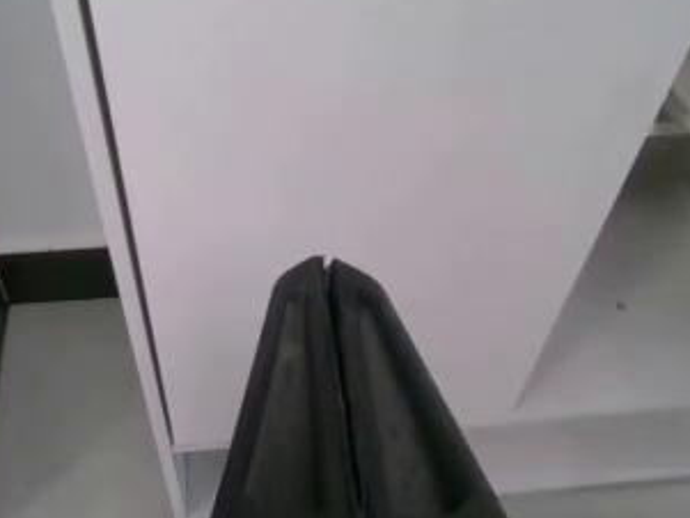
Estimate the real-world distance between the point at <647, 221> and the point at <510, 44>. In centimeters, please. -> 34.9 cm
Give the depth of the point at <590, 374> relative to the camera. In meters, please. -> 0.495 m
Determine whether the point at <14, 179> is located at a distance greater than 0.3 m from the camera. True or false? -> true
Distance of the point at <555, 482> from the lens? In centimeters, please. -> 55.4 cm
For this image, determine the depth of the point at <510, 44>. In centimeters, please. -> 28.4 cm
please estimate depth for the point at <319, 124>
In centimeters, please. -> 29.3 cm
